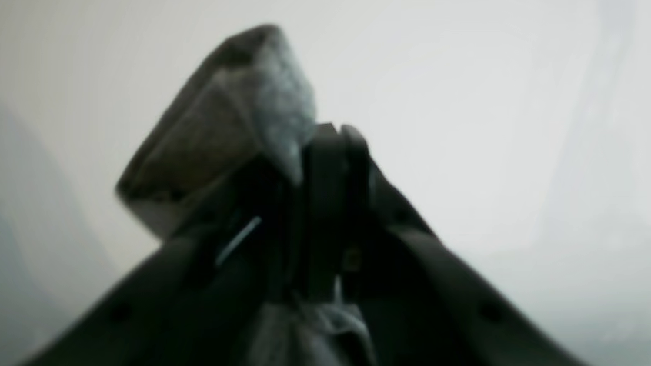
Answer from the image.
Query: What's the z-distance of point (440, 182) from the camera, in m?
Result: 0.547
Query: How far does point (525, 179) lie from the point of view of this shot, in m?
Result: 0.556
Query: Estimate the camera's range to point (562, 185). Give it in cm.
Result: 56.3
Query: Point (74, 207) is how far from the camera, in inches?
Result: 20.3
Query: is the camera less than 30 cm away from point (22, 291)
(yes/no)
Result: No.
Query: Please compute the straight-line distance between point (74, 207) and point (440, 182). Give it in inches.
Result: 18.4
